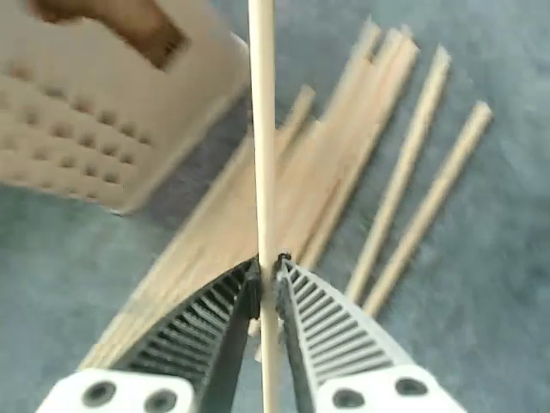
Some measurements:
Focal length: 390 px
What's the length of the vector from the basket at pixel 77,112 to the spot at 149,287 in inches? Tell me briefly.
Straight line: 4.4 inches.
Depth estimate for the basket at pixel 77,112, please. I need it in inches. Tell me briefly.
About 6.9 inches from the camera.
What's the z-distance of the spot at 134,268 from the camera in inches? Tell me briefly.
Depth: 9.8 inches.
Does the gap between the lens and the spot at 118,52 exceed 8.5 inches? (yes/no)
No.
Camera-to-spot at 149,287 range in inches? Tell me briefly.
About 9.3 inches.
